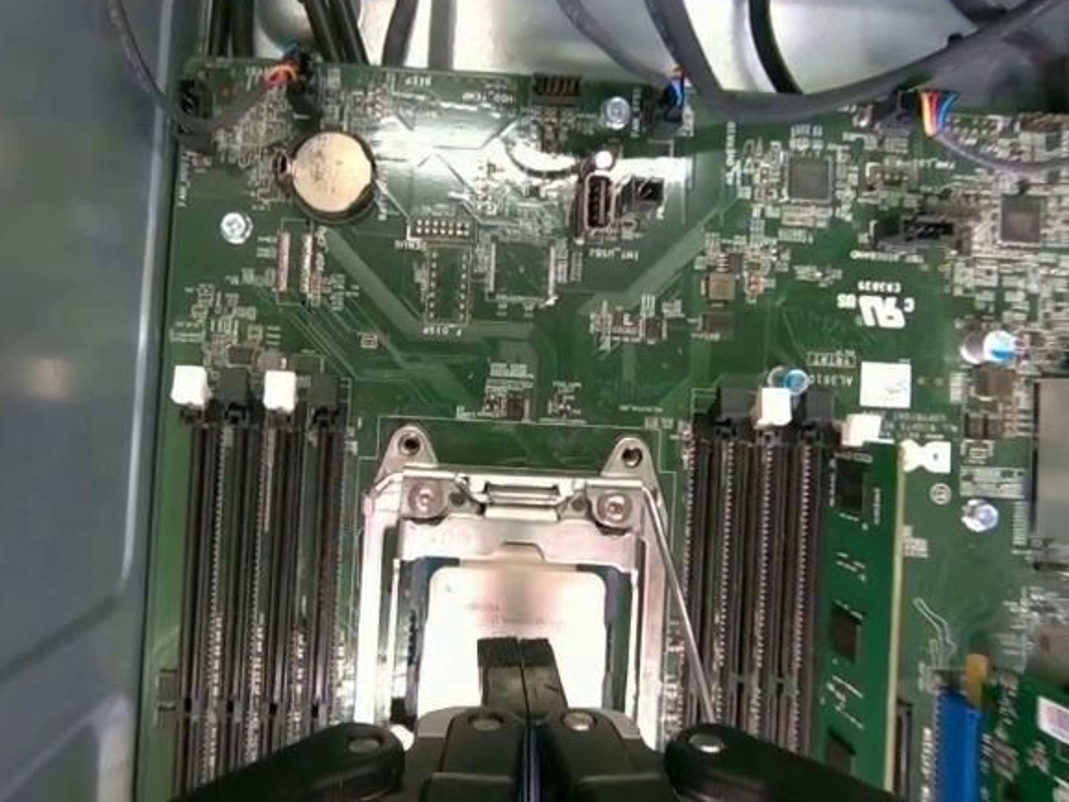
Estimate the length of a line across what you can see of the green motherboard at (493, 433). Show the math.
Real size ≈ 22.5 cm
Edge pixels: (159, 433), (1038, 433)
Size in pixels = 1038 − 159 = 879 px
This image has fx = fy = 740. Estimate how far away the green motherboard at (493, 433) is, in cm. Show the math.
Depth = focal length × real size ÷ size in pixels = 740 × 22.5 ÷ 879 = 18.9 cm
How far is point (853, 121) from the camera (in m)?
0.192
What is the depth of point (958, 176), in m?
0.192
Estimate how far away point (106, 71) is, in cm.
15.1
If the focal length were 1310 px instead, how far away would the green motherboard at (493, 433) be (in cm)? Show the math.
Depth = focal length × real size ÷ size in pixels = 1310 × 22.5 ÷ 879 = 33.5 cm
